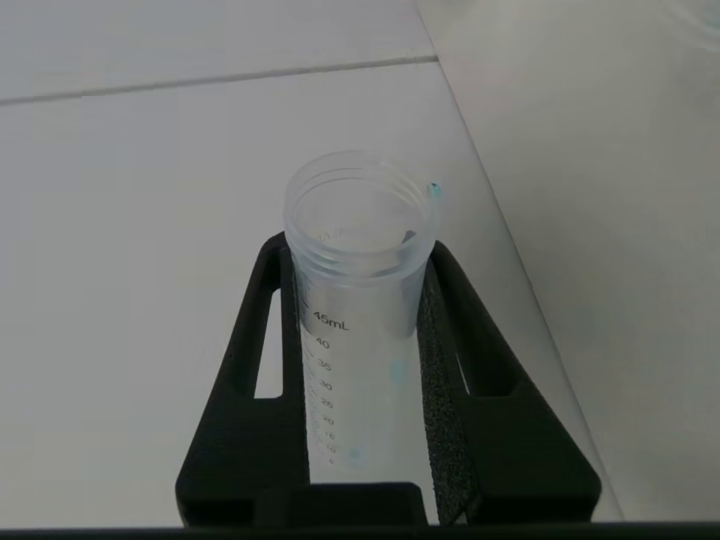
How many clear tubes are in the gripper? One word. One
Check which of the tube near (359, 299) and the spot at pixel (245, 190) is farther from the camera. Tell me briefly. The spot at pixel (245, 190) is further away.
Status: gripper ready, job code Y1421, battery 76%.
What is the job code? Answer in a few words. Y1421
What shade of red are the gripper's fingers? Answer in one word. Black
From the tube near (359, 299), how far is the spot at pixel (703, 279)? Tell me briefly. Close to 21.2 centimeters.
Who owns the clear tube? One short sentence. I can't tell who owns it from the photo.
